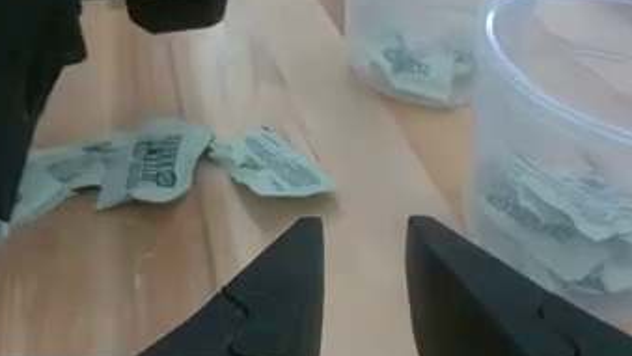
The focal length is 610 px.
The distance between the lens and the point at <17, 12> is 0.19 m.
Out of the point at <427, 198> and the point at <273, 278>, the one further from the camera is the point at <427, 198>.
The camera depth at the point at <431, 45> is 0.28 m.
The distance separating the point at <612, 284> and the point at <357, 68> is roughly 0.17 m.
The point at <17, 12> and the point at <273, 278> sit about 0.16 m from each other.
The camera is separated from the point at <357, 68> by 0.32 m.
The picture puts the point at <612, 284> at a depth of 0.20 m.
